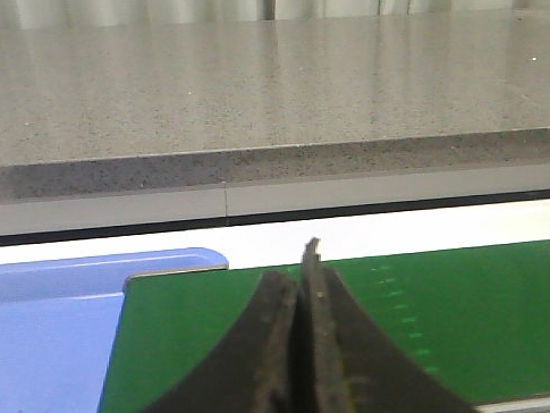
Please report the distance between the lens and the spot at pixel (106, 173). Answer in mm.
577
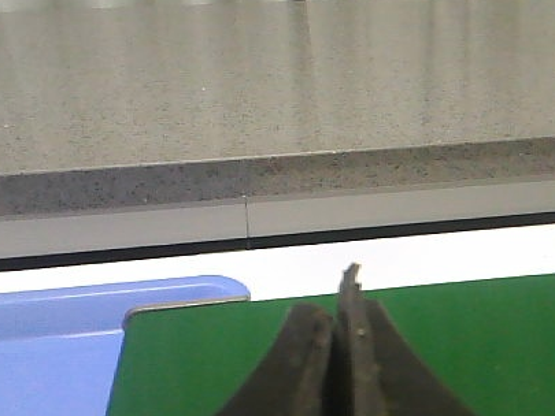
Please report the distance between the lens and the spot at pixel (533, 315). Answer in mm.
407
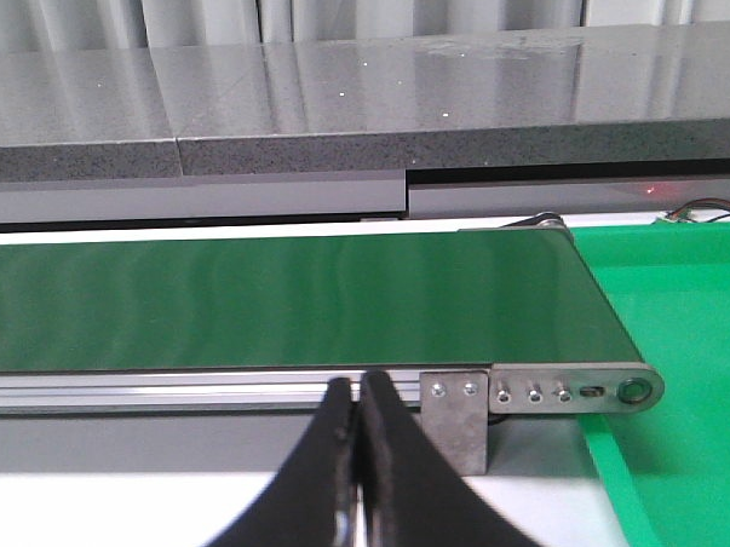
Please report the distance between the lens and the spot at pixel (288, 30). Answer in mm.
1137
